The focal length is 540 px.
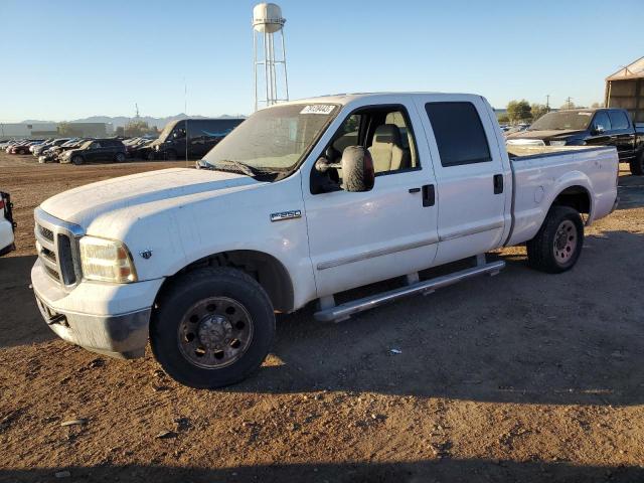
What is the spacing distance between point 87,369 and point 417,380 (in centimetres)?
238

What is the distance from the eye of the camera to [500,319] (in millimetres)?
4727

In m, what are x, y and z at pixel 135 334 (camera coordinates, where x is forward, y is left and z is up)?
(3.21, 1.12, -0.56)

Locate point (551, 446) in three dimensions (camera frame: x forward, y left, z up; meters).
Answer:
(2.94, -1.26, -1.12)

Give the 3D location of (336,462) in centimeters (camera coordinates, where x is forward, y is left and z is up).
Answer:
(284, -8, -117)

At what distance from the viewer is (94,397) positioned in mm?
3531

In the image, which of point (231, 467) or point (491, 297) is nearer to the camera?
point (231, 467)

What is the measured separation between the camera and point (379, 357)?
4.04m

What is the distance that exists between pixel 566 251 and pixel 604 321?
1.51 metres

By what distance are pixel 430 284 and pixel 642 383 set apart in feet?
5.67

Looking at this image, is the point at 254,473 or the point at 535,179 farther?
the point at 535,179

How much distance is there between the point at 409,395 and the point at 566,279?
3126mm

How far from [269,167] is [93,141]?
29342mm

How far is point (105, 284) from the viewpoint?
321 centimetres

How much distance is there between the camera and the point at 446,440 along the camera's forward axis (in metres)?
3.03

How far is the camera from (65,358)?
4.09 metres

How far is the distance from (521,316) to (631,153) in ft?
37.1

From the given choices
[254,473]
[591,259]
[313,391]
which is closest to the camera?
[254,473]

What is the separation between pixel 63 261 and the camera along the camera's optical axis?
338 cm

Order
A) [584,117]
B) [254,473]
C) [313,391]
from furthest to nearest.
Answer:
[584,117], [313,391], [254,473]

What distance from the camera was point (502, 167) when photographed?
5078mm

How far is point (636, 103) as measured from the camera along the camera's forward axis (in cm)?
2452

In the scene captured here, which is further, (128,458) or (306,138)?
(306,138)
